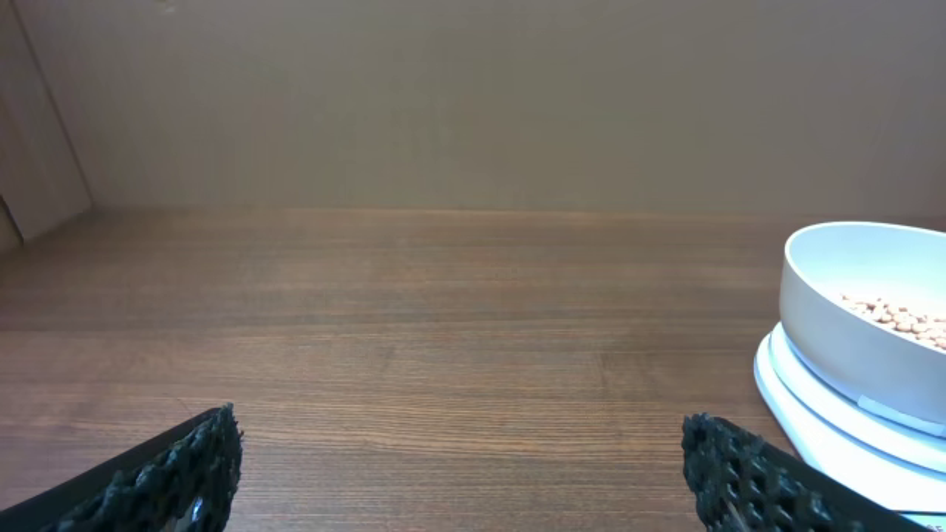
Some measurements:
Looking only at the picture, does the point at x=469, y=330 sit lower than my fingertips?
no

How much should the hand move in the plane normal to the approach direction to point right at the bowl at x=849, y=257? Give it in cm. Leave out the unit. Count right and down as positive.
+27.5, +7.6

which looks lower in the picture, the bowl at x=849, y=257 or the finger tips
the finger tips

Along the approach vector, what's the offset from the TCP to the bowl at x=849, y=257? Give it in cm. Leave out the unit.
24.7

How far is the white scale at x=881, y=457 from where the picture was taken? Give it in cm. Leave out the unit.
26.3

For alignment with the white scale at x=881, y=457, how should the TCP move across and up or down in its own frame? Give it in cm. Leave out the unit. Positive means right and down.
+22.5, +13.8

